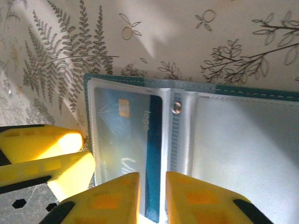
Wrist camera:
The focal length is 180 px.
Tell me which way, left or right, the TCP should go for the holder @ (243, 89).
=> Right, that's it.
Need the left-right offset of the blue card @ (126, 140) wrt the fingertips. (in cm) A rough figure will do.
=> It comes to 2 cm to the left.
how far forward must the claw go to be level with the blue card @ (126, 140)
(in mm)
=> I'd say 42 mm.
